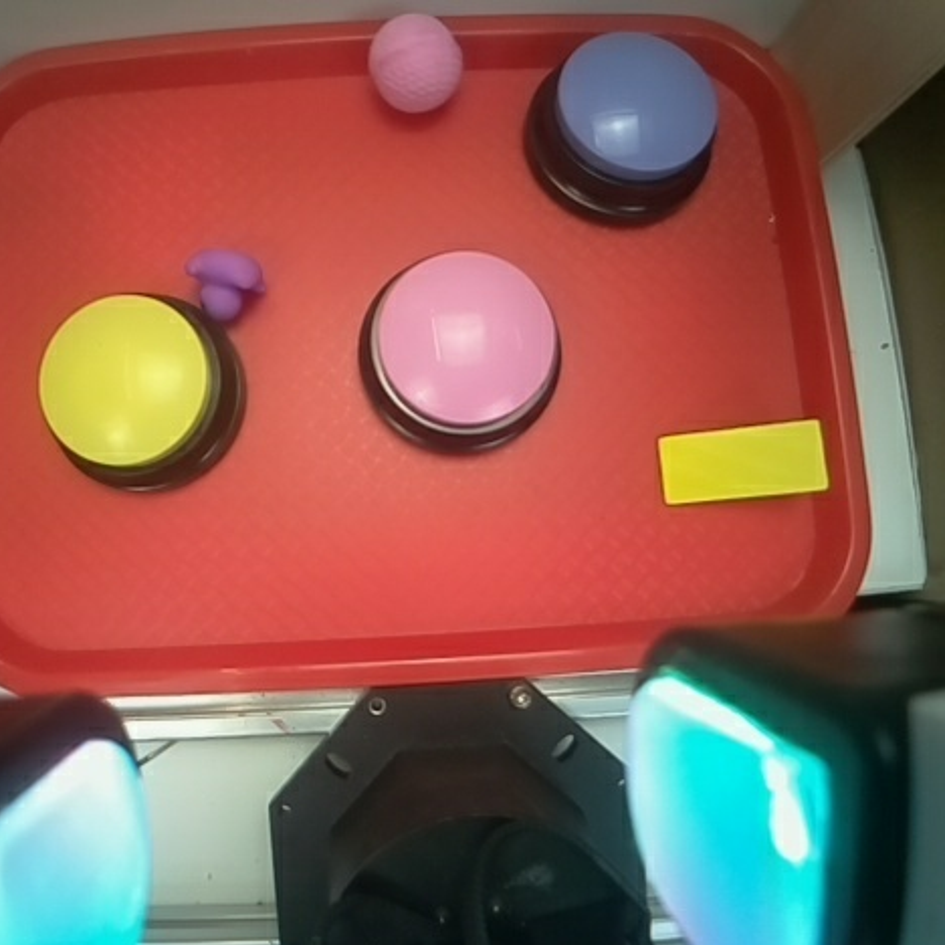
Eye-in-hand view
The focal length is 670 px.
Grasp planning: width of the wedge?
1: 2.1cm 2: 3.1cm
2

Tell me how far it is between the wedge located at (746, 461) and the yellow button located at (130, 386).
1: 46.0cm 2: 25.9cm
2

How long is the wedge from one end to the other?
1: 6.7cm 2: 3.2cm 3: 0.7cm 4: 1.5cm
1

